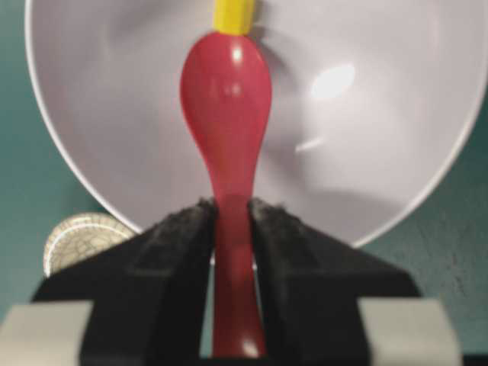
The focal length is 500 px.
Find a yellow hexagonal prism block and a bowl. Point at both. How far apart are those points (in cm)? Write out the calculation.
Yellow hexagonal prism block: pixel (233, 15), depth ≈ 19.1 cm
Bowl: pixel (396, 152), depth ≈ 18.9 cm
Offset across the image ≈ 8.1 cm
Depth offset = 19.1 - 18.9 = 0.2 cm
Total distance = √(offset across the image² + depth offset²) = √(8.1² + 0.2²) = 8.1 cm
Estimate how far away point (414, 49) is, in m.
0.188
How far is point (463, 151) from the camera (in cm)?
23.3
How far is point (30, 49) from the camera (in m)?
0.175
